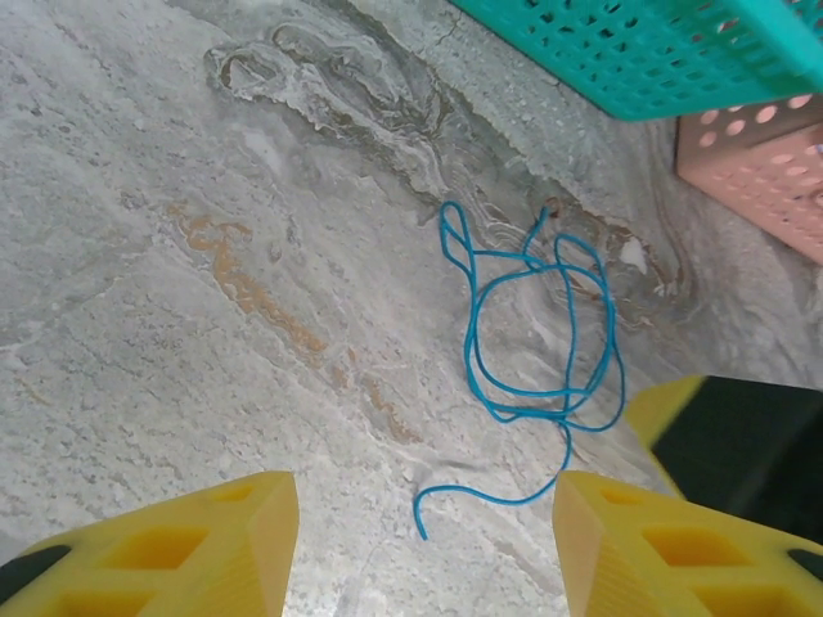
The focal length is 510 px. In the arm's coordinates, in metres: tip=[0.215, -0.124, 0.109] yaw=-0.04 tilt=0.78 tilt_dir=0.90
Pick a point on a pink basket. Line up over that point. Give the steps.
Pink basket: pixel (752, 154)
Going straight down, the gripper lands at: (283, 447)
Gap right in the picture ≈ 0.225 m
Gap up in the picture ≈ 0.141 m
Picture right, in the arm's axes = (cos(yaw), sin(yaw)) = (cos(-0.04), sin(-0.04)) = (0.999, -0.040)
Picture up, in the arm's axes = (-sin(yaw), cos(yaw)) = (0.040, 0.999)
Move = gap right · picture right + gap up · picture up = 0.225 · (0.999, -0.040) + 0.141 · (0.040, 0.999) = (0.230, 0.132) m
Goal = tip + move = (0.215, -0.124) + (0.230, 0.132) = (0.445, 0.008) m
Length of the move = √(0.230² + 0.132²) = 0.265 m
Already lined up (within 0.02 m)? 0.265 ≥ 0.02, so no
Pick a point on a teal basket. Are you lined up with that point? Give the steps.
Teal basket: pixel (644, 58)
Going straight down, the gripper lands at: (283, 447)
Gap right in the picture ≈ 0.132 m
Gap up in the picture ≈ 0.160 m
Picture right, in the arm's axes = (cos(yaw), sin(yaw)) = (cos(-0.04), sin(-0.04)) = (0.999, -0.040)
Picture up, in the arm's axes = (-sin(yaw), cos(yaw)) = (0.040, 0.999)
Move = gap right · picture right + gap up · picture up = 0.132 · (0.999, -0.040) + 0.160 · (0.040, 0.999) = (0.138, 0.155) m
Goal = tip + move = (0.215, -0.124) + (0.138, 0.155) = (0.353, 0.031) m
Length of the move = √(0.138² + 0.155²) = 0.208 m
Lined up (within 0.02 m)? 0.208 ≥ 0.02, so no
